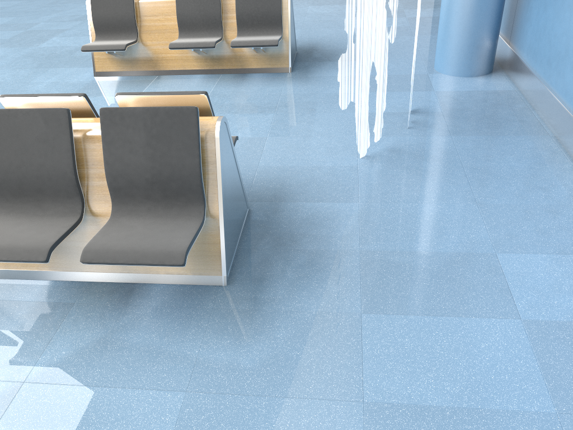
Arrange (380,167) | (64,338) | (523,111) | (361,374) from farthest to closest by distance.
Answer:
1. (523,111)
2. (380,167)
3. (64,338)
4. (361,374)

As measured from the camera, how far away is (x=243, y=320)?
2412mm

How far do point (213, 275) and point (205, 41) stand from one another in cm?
334

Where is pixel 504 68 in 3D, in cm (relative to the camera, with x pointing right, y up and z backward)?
(224, 150, -509)

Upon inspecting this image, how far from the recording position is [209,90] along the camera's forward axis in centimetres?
511

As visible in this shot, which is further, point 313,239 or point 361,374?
point 313,239

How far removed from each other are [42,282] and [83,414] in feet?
3.21

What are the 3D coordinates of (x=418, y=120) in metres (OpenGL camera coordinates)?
(1.12, 0.81, -4.21)

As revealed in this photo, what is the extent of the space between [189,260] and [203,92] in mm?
871

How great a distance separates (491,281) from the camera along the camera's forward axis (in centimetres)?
253

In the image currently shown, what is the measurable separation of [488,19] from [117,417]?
15.0 ft

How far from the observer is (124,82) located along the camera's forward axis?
18.0 feet

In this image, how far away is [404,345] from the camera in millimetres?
2231

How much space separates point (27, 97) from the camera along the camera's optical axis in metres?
2.62

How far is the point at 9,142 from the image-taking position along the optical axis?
250 cm

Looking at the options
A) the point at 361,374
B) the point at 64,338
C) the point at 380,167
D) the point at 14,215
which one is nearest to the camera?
the point at 361,374

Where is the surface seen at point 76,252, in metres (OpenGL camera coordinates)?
(-1.14, -0.20, -2.69)

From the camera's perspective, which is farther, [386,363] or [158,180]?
[158,180]

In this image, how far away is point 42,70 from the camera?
19.7 ft

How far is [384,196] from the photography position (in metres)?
3.25

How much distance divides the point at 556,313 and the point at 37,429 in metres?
2.33

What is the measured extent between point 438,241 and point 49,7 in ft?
30.5

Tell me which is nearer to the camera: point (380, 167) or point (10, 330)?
point (10, 330)
